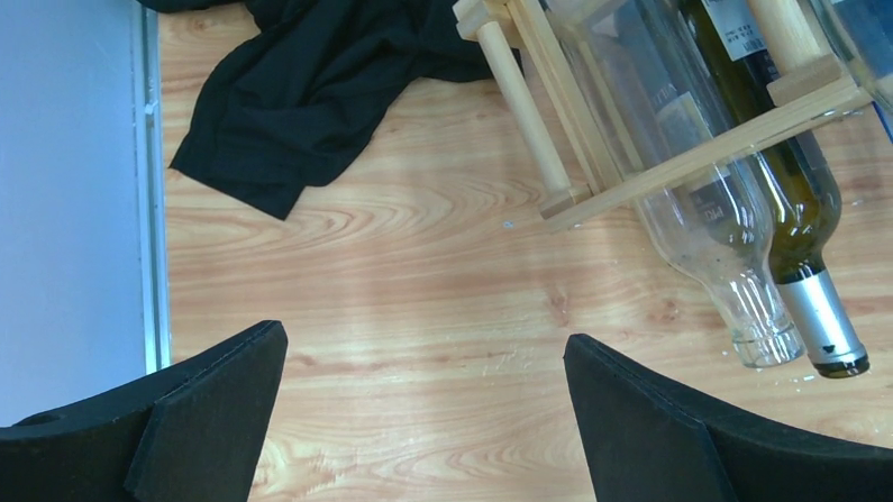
The fingertips would draw even with the wine rack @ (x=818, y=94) after a forward move of 7.4 centimeters.
The fingertips would draw even with the black cloth @ (x=302, y=89) after a forward move of 25.9 centimeters.
The fingertips would draw even with the bottle @ (x=802, y=191) after a forward move of 14.6 centimeters.
To grasp the black cloth @ (x=302, y=89), the jaws have to slide left.
The left/right displacement of the wine rack relative to the tool tip is 13.4 centimeters to the right.
With respect to the gripper tips, the lateral displacement of the bottle @ (x=802, y=191) is 22.5 centimeters to the right.
